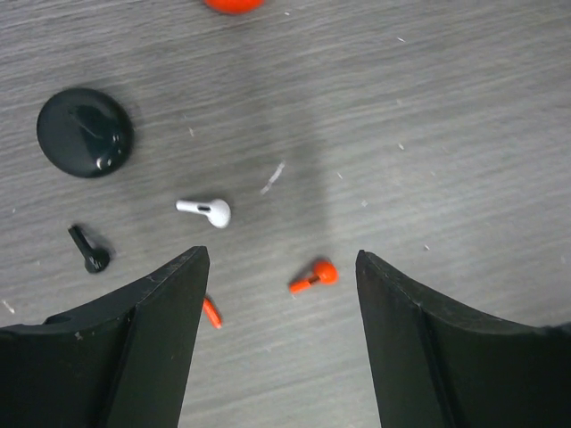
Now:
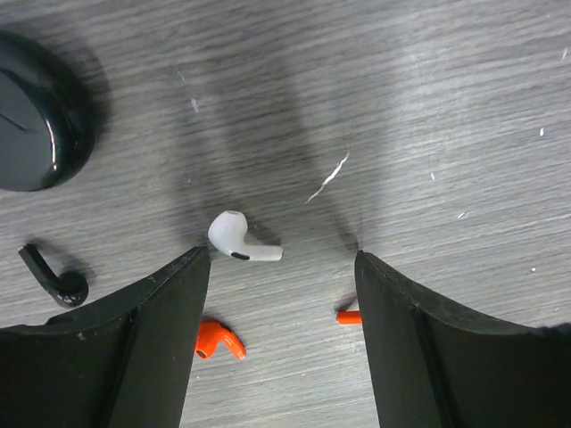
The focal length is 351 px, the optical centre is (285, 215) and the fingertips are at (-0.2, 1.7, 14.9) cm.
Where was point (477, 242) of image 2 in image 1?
[381, 225]
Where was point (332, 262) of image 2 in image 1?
[281, 241]
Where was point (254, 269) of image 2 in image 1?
[227, 247]
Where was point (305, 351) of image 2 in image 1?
[268, 325]
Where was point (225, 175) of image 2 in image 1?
[208, 175]
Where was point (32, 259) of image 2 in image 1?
[76, 234]
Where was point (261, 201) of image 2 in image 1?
[231, 194]
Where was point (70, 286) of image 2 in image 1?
[99, 255]
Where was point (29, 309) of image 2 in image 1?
[62, 283]
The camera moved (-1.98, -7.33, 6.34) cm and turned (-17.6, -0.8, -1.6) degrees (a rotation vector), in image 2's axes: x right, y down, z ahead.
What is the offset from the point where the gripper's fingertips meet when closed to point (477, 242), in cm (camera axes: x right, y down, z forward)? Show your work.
Match in image 1: (381, 225)
Lens distortion: small
Corrected for the turn = (381, 225) rotated by (17.6, 0.8, 1.6) degrees = (391, 117)
Shift in y = 117 − 242 = -125 px
Pixels from centre = 117 − 215 = -98 px
Depth = (focal length × move down − pixels from centre × move ahead) ÷ shift = (351 × (-7.33) − (-98) × 6.34) ÷ (-125) = (-2572.83 − (-621.32)) ÷ (-125) = -1951.51 ÷ (-125) = 15.6 cm
Right of the camera = (x − centre x) × depth ÷ focal length = (477 − 285) × 15.6 ÷ 351 = 8.5 cm
Down from the camera = (y − centre y) × depth ÷ focal length = (242 − 215) × 15.6 ÷ 351 = 1.2 cm
Offset = (right, down, depth) − fingertips = (8.5, 1.2, 15.6) − (-0.2, 1.7, 14.9) = (8.7, -0.5, 0.7) cm
If I closed now, would that point be between the fingertips? no
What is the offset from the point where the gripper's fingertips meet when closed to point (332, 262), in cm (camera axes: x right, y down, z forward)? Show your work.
Match in image 1: (281, 241)
Lens distortion: small
Corrected for the turn = (281, 241) rotated by (17.6, 0.8, 1.6) degrees = (287, 132)
Shift in y = 132 − 262 = -130 px
Pixels from centre = 132 − 215 = -83 px
Depth = (focal length × move down − pixels from centre × move ahead) ÷ shift = (351 × (-7.33) − (-83) × 6.34) ÷ (-130) = (-2572.83 − (-526.22)) ÷ (-130) = -2046.61 ÷ (-130) = 15.7 cm
Right of the camera = (x − centre x) × depth ÷ focal length = (332 − 285) × 15.7 ÷ 351 = 2.1 cm
Down from the camera = (y − centre y) × depth ÷ focal length = (262 − 215) × 15.7 ÷ 351 = 2.1 cm
Offset = (right, down, depth) − fingertips = (2.1, 2.1, 15.7) − (-0.2, 1.7, 14.9) = (2.3, 0.4, 0.8) cm
If I closed now, would that point be between the fingertips? maybe
